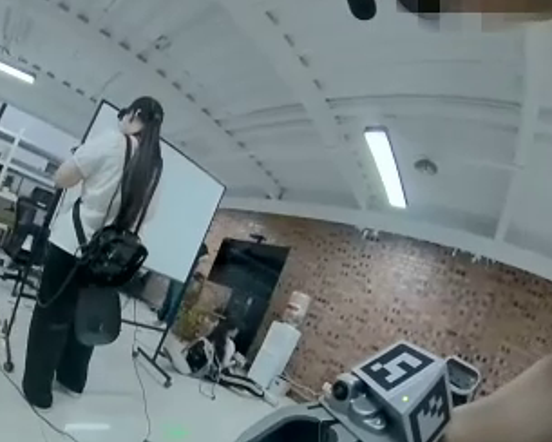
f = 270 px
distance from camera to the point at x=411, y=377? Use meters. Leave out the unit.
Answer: 0.2
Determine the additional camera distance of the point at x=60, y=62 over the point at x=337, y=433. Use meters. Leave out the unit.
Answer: 3.0
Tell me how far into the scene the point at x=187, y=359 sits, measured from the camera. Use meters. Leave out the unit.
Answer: 2.6
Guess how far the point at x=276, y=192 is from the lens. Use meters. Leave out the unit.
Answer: 5.5
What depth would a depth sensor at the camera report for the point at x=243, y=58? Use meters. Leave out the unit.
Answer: 2.9
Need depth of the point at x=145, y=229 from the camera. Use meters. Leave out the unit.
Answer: 2.0
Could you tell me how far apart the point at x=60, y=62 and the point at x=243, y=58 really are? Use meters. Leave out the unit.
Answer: 2.7
